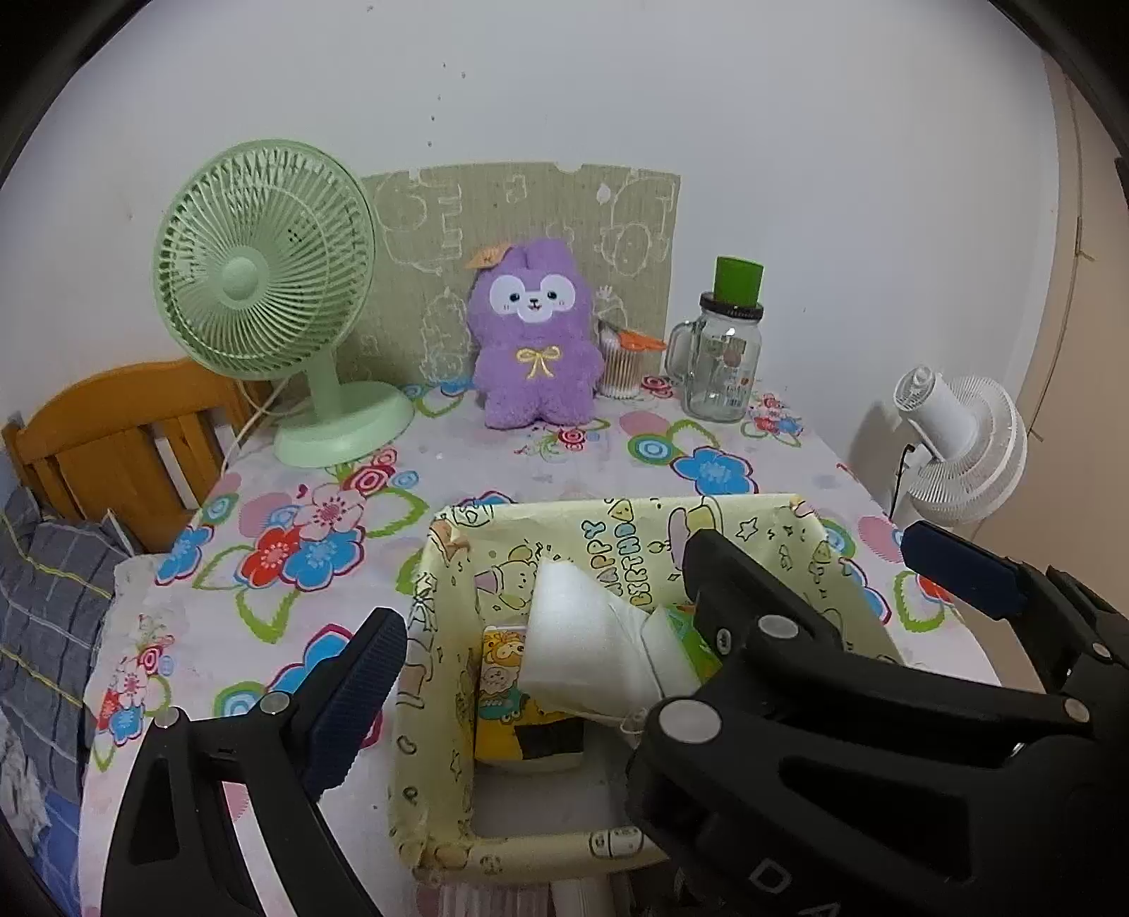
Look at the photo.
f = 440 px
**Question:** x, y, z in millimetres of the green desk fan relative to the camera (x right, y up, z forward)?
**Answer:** [-228, 150, 250]

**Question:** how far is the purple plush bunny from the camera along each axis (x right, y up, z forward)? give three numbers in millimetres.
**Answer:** [-37, 155, 415]

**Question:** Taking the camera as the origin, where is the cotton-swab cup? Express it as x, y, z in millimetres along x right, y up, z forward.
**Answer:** [60, 148, 487]

